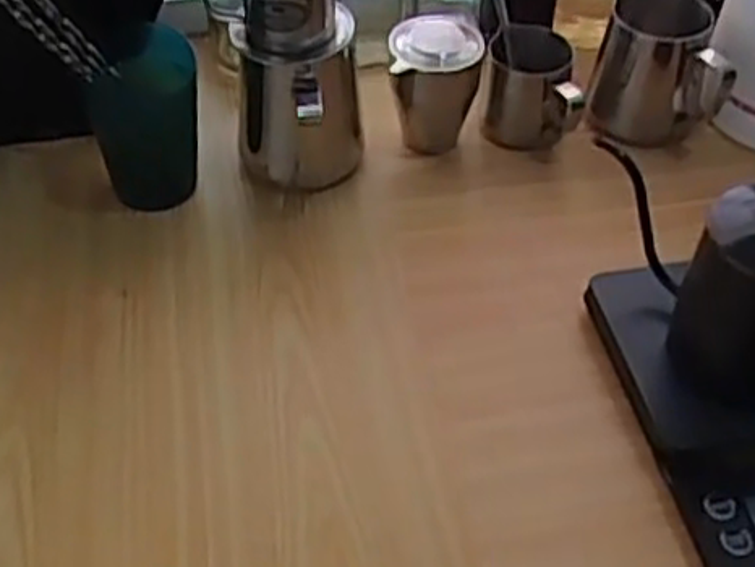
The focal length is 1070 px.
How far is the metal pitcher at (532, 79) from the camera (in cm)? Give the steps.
Endpoints: (532, 24), (532, 150)
True span ≈ 9.0 cm
Apparent span = 150 − 24 = 126 px
Depth = focal length × true span / apparent span = 1070 × 9.0 / 126 = 76.4 cm
